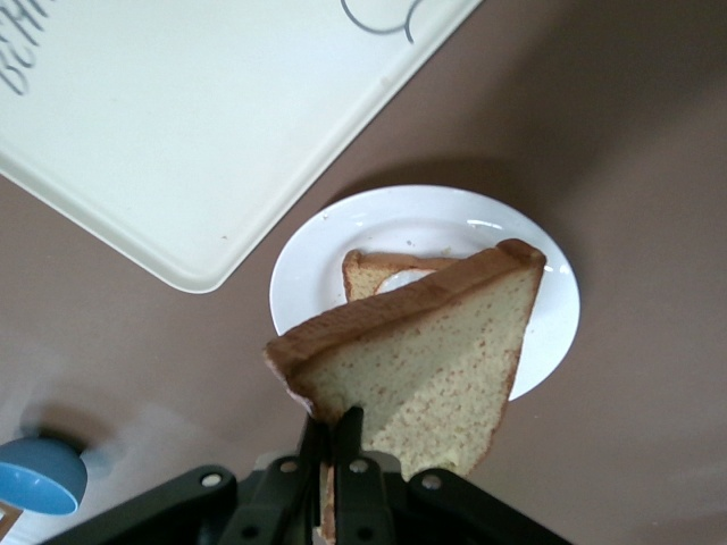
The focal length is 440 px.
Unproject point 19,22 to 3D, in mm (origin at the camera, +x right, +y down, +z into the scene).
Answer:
(-211, -154, 266)

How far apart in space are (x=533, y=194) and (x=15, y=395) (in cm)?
62.1

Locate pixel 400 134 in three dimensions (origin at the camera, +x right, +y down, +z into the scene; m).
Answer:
(0.021, -0.088, 0.276)

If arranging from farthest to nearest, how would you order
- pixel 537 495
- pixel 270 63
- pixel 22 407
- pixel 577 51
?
pixel 22 407 → pixel 537 495 → pixel 270 63 → pixel 577 51

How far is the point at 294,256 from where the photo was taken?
12.21 inches

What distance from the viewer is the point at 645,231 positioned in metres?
0.291

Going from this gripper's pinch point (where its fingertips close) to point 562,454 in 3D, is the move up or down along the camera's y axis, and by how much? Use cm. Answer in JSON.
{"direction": "down", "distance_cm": 12.5}

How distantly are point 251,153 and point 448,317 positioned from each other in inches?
7.87

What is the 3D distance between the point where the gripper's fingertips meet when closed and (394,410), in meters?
0.023

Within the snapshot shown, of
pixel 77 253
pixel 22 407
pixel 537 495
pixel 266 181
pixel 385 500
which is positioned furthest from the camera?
pixel 22 407

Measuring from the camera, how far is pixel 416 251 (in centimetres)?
31.6

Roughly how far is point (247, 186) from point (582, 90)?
22.1 centimetres

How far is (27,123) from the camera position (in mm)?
306

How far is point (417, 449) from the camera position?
18.9 centimetres

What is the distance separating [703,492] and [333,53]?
0.546 m

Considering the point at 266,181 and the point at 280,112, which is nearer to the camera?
the point at 280,112

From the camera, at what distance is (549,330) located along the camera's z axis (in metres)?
0.316

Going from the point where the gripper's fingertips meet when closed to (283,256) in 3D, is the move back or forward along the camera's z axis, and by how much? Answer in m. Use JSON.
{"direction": "forward", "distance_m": 0.145}

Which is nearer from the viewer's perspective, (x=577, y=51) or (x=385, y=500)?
(x=385, y=500)

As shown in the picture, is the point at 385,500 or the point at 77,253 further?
the point at 77,253

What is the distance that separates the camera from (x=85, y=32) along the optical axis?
0.264m

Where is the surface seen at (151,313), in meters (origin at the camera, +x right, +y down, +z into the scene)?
(-0.201, 0.037, 0.409)

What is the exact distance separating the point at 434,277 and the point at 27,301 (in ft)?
1.437

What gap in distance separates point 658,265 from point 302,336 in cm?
28.0

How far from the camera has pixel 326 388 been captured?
0.138 meters

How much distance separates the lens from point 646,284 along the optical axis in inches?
12.40

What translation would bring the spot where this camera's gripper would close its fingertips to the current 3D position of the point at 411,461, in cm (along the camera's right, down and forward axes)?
(3.1, 2.2, 2.7)
